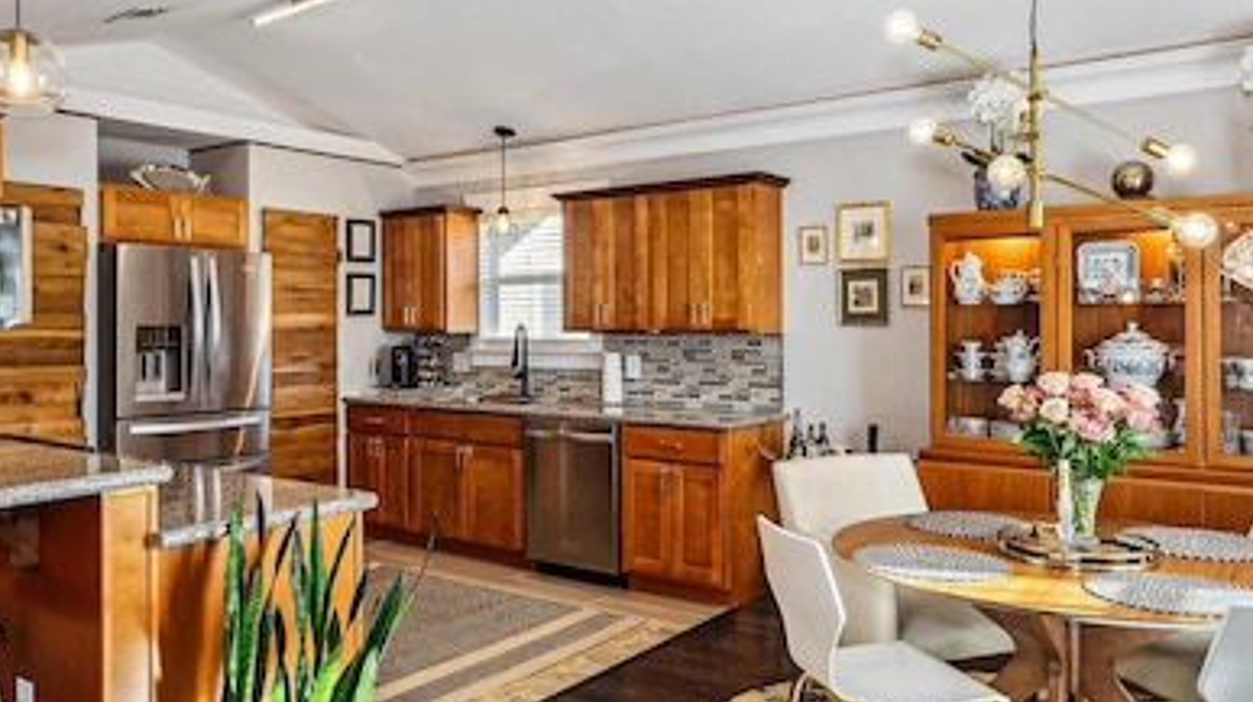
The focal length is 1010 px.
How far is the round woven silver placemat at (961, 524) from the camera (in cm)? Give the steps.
Endpoints: (906, 522), (1030, 526)
Physical size ≈ 38.1 cm
Size in pixels = sqrt((1030 - 906)^2 + (526 - 522)^2) = 124 px
Distance from the camera = focal length * physical size / size in pixels = 1010 * 38.1 / 124 = 310.3 cm
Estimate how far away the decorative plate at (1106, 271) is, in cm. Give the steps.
Endpoints: (1075, 271), (1138, 271)
Physical size ≈ 25.2 cm
Size in pixels = 1138 - 1075 = 63 px
Distance from the camera = focal length * physical size / size in pixels = 1010 * 25.2 / 63 = 404.0 cm
